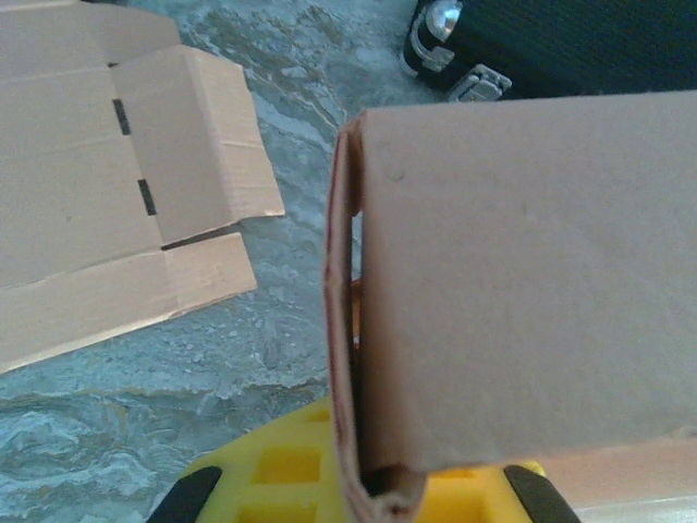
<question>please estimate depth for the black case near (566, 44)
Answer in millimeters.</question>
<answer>Roughly 259 millimeters from the viewpoint.</answer>
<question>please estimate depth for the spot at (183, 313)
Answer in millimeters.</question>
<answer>Roughly 231 millimeters from the viewpoint.</answer>
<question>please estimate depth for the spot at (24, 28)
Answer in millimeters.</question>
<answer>Roughly 218 millimeters from the viewpoint.</answer>
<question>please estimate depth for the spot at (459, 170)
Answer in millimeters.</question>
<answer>Roughly 57 millimeters from the viewpoint.</answer>
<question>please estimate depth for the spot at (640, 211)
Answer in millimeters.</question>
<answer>Roughly 54 millimeters from the viewpoint.</answer>
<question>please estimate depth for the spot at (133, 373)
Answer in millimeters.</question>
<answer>Roughly 232 millimeters from the viewpoint.</answer>
